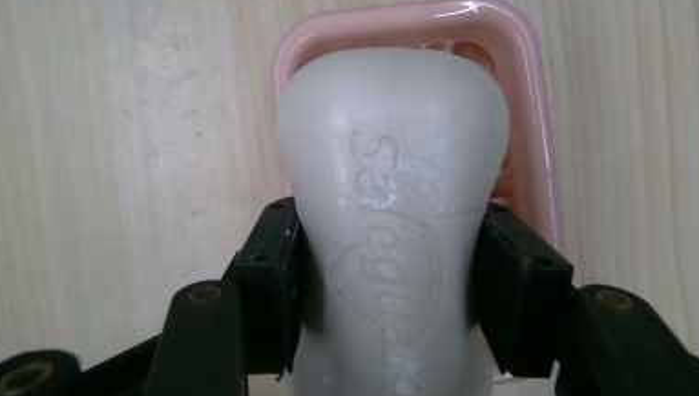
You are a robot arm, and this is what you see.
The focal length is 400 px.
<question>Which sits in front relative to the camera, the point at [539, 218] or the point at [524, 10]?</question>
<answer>the point at [539, 218]</answer>
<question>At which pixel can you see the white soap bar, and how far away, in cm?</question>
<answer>[395, 188], 6.5 centimeters</answer>
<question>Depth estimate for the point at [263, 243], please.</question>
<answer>about 7.2 centimeters</answer>
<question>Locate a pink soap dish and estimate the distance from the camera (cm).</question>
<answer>[524, 79], 12.4 centimeters</answer>
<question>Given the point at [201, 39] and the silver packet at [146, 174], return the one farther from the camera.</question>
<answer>no silver packet in this image</answer>
